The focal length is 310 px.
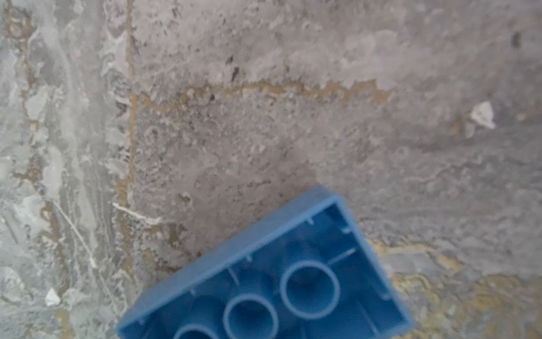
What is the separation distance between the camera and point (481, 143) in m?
0.096

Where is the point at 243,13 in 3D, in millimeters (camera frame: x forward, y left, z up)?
(93, 9, 43)

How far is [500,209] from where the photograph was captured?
0.320ft

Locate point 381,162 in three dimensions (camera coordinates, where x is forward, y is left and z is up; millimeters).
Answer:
(96, -30, 2)

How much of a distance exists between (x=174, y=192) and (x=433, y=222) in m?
0.077

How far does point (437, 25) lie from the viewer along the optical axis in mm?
94

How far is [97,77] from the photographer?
92 millimetres

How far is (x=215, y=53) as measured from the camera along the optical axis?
0.305 feet

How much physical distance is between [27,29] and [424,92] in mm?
126

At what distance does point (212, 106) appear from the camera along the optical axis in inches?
3.70

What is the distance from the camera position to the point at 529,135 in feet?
0.316

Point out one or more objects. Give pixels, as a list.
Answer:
- skewed blue lego (262,311)

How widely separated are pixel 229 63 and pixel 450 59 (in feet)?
0.196

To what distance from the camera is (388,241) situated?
98 mm

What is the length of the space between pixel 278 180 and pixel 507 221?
0.062 m
